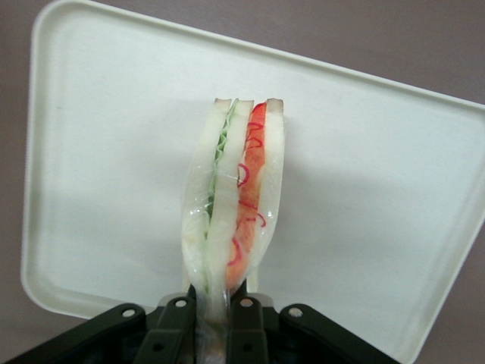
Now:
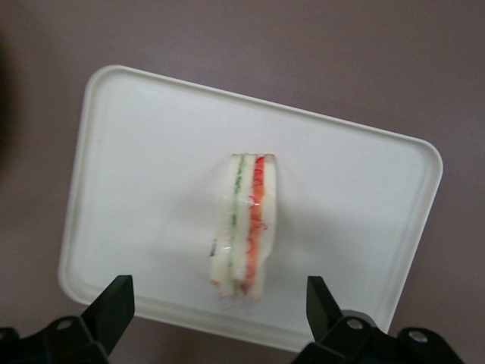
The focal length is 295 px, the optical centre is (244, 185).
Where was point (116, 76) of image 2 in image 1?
[74, 13]
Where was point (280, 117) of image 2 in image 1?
[303, 76]
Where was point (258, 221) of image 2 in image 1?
moved
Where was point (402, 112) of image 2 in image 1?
[468, 69]
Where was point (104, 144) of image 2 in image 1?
[65, 112]
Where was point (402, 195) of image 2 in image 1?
[456, 180]
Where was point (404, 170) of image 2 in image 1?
[462, 148]
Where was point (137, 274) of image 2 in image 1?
[119, 276]
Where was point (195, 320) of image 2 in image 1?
hidden
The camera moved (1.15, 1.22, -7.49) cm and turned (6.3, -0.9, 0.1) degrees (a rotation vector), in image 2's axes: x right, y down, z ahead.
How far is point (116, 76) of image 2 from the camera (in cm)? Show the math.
Match in image 1: (74, 13)
Lens distortion: small
Without the rotation = (74, 13) rotated by (-6.3, 0.9, -0.1) degrees = (89, 55)
Parallax in x = 89 - 116 = -27 px
Pixels from centre = 89 - 244 = -155 px
Depth = (focal length * move right - pixels from centre * move ahead) / parallax = (295 * 1.15 - (-155) * (-7.49)) / (-27) = (339.25 - 1160.95) / (-27) = -821.7 / (-27) = 30.4 cm
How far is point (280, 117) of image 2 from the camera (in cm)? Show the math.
Match in image 1: (303, 76)
Lens distortion: small
Without the rotation = (303, 76) rotated by (-6.3, 0.9, -0.1) degrees = (306, 111)
Parallax in x = 306 - 280 = 26 px
Pixels from centre = 306 - 244 = 62 px
Depth = (focal length * move right - pixels from centre * move ahead) / parallax = (295 * 1.15 - 62 * (-7.49)) / 26 = (339.25 - (-464.38)) / 26 = 803.63 / 26 = 30.9 cm
